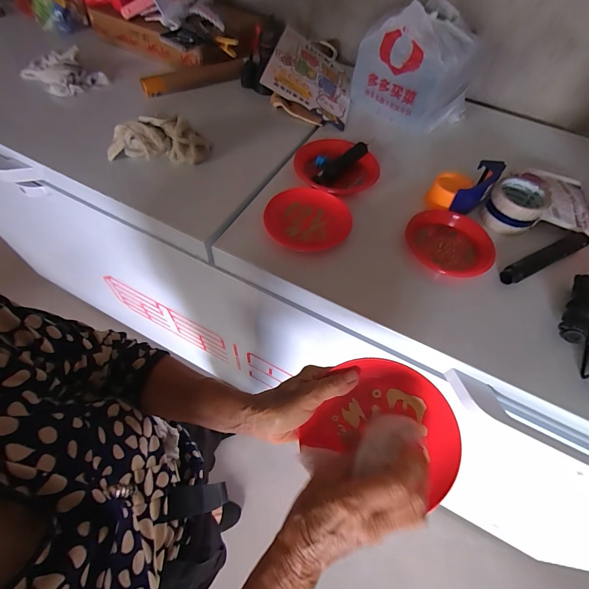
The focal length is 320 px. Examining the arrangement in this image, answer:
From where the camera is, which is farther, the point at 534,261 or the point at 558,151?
the point at 558,151

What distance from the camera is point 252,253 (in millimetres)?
500

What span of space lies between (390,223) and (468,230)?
0.131m

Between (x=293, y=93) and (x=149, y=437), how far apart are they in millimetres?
713

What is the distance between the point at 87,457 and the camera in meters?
0.247

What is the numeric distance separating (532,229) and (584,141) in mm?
406

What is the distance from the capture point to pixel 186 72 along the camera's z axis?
0.804 m

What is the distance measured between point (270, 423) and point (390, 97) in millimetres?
752

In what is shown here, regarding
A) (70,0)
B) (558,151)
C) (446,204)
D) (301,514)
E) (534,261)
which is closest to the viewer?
(301,514)

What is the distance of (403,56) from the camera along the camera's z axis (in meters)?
0.652

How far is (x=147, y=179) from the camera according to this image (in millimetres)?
617

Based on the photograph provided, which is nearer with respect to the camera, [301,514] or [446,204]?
[301,514]

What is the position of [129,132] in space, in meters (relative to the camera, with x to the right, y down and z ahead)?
(-0.305, -0.299, 0.589)

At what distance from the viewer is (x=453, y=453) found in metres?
0.291

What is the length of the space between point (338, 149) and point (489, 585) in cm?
141.4

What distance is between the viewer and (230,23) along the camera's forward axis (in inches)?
36.87

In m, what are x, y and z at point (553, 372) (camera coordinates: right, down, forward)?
(0.368, 0.111, 0.453)

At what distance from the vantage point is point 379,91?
739 millimetres

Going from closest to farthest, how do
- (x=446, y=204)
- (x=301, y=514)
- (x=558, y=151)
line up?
(x=301, y=514), (x=446, y=204), (x=558, y=151)

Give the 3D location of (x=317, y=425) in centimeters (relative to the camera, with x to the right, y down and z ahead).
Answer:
(2.4, 13.7, 33.3)

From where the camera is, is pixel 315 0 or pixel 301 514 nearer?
pixel 301 514

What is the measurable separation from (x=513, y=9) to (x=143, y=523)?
3.746 feet

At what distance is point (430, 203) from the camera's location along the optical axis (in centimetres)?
59.1
